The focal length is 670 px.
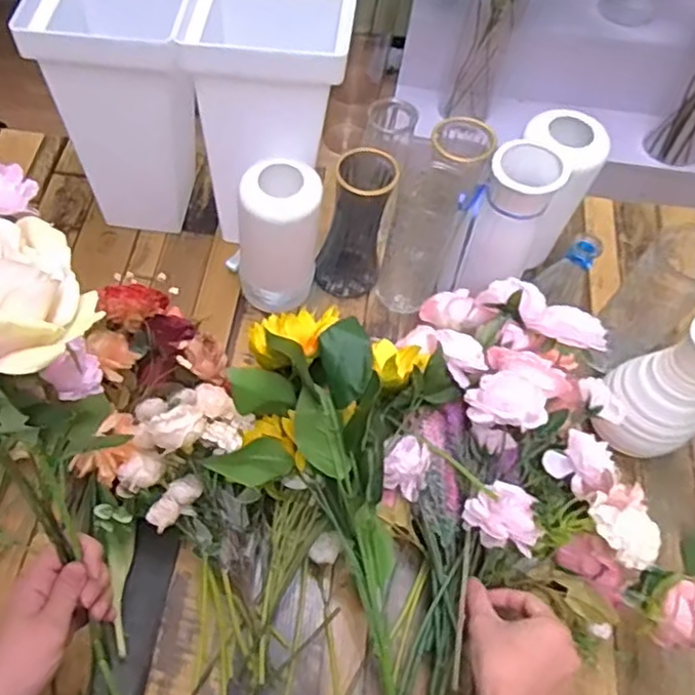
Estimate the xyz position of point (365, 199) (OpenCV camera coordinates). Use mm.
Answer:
(13, -169, 783)

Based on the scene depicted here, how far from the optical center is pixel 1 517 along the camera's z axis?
692 millimetres

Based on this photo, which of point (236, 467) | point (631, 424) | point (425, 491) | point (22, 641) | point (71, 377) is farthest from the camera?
point (631, 424)

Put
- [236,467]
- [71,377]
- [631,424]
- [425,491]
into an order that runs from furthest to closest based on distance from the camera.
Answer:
[631,424] > [425,491] > [236,467] > [71,377]

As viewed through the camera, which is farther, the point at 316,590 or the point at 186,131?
the point at 186,131

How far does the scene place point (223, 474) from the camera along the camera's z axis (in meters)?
0.638

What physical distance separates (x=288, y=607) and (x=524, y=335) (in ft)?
1.239

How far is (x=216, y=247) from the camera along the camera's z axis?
932 mm

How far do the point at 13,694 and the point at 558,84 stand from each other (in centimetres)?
198.0

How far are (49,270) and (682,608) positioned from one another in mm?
602

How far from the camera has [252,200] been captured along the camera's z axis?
28.69 inches

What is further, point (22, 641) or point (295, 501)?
point (295, 501)

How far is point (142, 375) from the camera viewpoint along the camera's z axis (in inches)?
28.20

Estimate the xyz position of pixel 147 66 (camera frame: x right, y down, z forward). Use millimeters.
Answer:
(-232, -322, 735)

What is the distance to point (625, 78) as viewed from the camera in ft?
6.305

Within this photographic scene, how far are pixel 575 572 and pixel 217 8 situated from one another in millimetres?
694

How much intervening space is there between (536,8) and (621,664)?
1661 millimetres

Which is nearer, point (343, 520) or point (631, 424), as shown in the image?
point (343, 520)

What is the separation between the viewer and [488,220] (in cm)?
78.7

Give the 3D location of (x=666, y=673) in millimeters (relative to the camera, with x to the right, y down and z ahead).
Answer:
(301, 321, 733)

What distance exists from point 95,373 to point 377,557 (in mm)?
367

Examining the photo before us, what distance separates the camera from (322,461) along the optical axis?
62.3 centimetres

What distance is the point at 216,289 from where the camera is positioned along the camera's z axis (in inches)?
35.32
